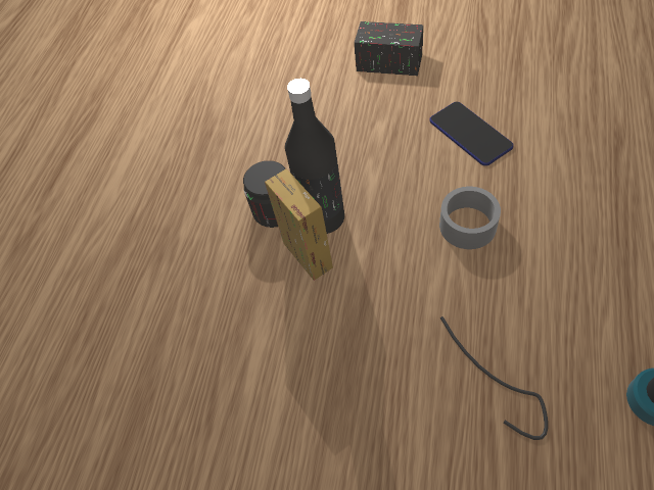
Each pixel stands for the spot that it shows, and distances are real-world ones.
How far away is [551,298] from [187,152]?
28.34 inches

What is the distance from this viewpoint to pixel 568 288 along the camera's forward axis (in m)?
0.906

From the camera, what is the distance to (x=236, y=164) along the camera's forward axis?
3.665ft

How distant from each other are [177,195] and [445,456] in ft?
2.150

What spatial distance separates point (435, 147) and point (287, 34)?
1.547ft

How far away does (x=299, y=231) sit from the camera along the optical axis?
0.845 metres

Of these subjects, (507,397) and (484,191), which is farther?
(484,191)

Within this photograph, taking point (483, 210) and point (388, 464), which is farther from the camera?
point (483, 210)

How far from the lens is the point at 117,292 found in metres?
0.989

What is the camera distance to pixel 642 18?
121.8 centimetres

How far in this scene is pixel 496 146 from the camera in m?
1.063

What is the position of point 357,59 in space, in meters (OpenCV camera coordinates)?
(0.062, -0.381, 1.196)

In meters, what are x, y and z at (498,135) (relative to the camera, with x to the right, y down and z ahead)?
(0.317, -0.203, 1.077)

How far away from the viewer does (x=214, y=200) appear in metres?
1.075

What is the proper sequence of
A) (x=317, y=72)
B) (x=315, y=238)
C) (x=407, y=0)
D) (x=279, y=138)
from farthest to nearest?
(x=407, y=0) > (x=317, y=72) > (x=279, y=138) > (x=315, y=238)

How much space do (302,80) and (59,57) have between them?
849 millimetres

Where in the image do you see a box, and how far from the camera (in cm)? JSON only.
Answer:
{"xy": [299, 224], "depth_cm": 82.4}

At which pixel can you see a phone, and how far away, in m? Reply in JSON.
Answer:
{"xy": [471, 134], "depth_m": 1.085}

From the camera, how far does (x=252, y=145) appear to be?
3.741 ft
